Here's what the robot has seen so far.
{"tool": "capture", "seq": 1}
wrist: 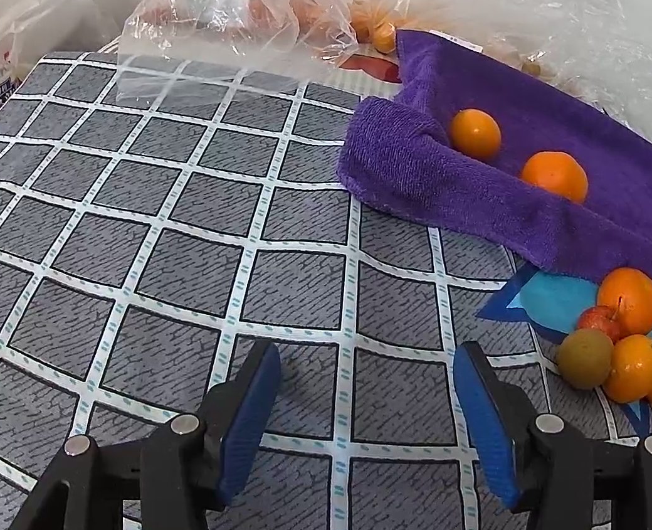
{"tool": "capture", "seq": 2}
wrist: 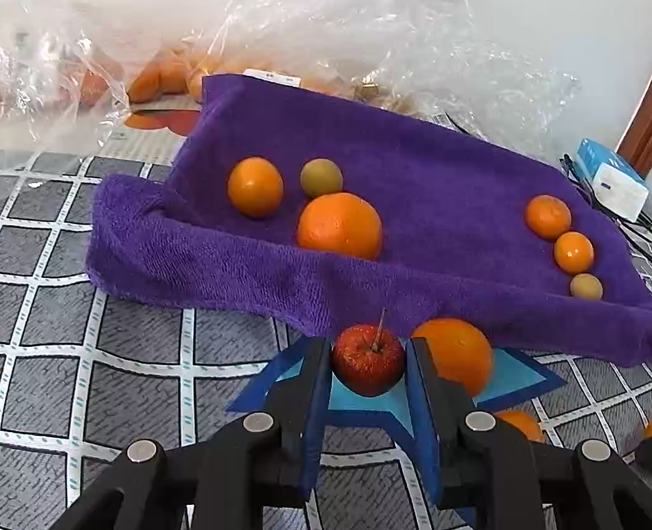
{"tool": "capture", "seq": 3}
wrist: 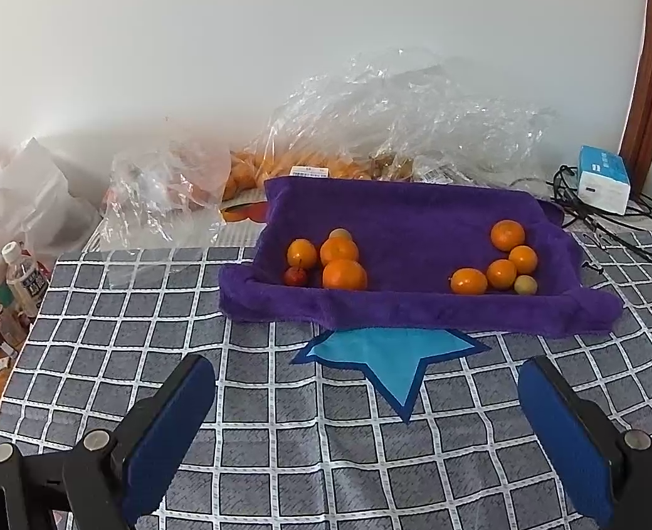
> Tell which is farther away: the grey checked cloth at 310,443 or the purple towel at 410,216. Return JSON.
{"estimate": "purple towel"}
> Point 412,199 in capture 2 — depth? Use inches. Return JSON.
{"estimate_in": 10.9}
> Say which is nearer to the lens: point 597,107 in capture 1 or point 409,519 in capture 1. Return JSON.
{"estimate": "point 409,519 in capture 1"}
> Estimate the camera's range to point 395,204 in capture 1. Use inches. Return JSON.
{"estimate_in": 7.1}
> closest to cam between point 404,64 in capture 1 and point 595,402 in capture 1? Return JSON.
{"estimate": "point 595,402 in capture 1"}
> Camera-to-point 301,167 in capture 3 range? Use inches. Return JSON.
{"estimate_in": 21.2}
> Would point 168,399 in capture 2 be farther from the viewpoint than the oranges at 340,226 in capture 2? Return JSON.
{"estimate": false}
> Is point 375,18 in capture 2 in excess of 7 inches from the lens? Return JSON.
{"estimate": true}
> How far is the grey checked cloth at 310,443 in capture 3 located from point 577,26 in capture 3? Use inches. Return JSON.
{"estimate_in": 28.2}
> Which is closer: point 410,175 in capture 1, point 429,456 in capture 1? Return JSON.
{"estimate": "point 429,456 in capture 1"}
